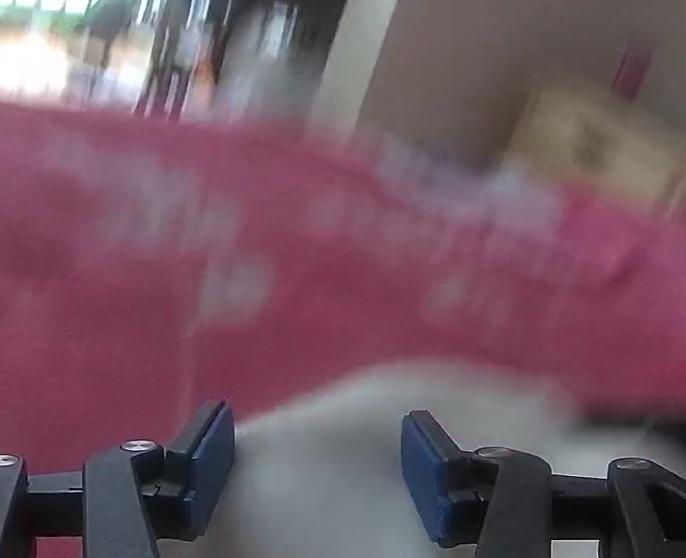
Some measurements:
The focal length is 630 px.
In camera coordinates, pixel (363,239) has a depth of 37.8 cm.
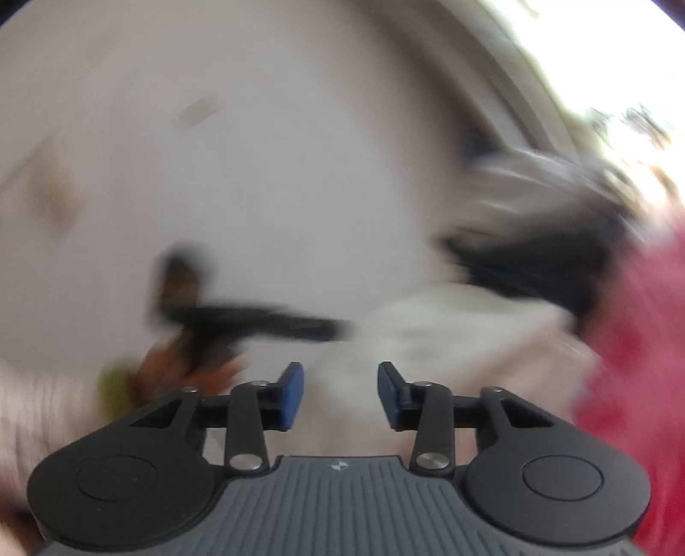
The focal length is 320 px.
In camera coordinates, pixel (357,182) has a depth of 108.0 cm.
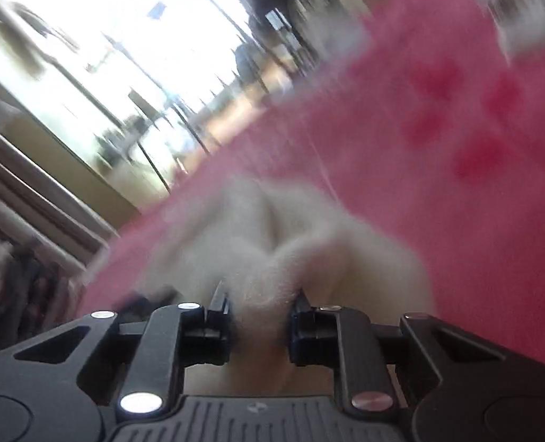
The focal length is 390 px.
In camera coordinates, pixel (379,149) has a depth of 36.3 cm.
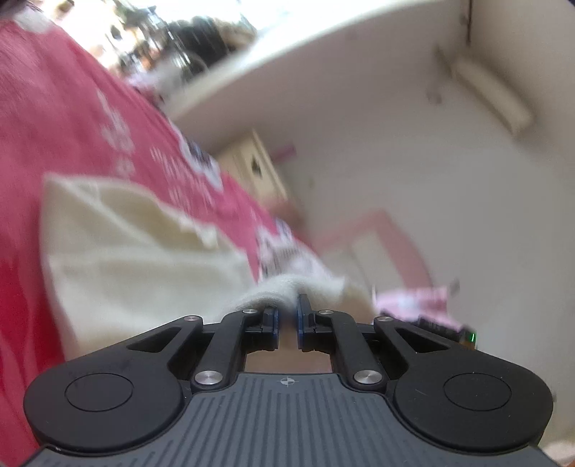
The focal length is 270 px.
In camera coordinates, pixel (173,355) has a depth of 6.9 cm.
